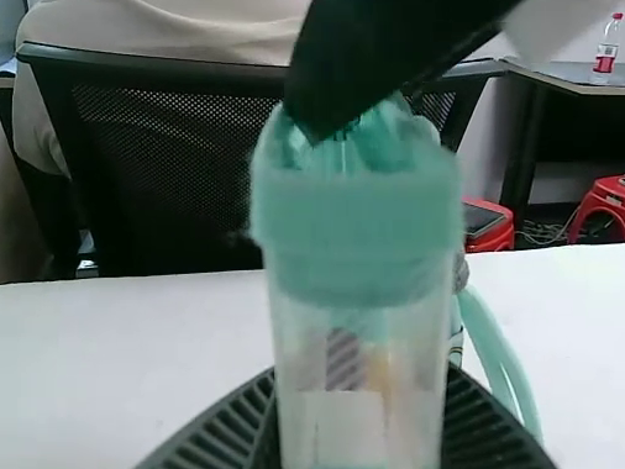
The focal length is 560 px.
<question>How far into the scene is the surface at (373, 364), counting from the camera?</question>
<answer>about 9.6 centimeters</answer>
<question>Would you say the surface at (236, 406) is behind the surface at (337, 267), depth-wise, from the camera's view? Answer yes or no.</question>
<answer>yes</answer>
<question>The surface at (453, 443): more than 5 centimeters from the lens or not? Answer yes or no.</question>
<answer>yes</answer>
<question>please estimate depth for the surface at (350, 217)</question>
<answer>about 8.9 centimeters</answer>
<question>Range to the surface at (347, 236)?</question>
<answer>about 9.0 centimeters</answer>
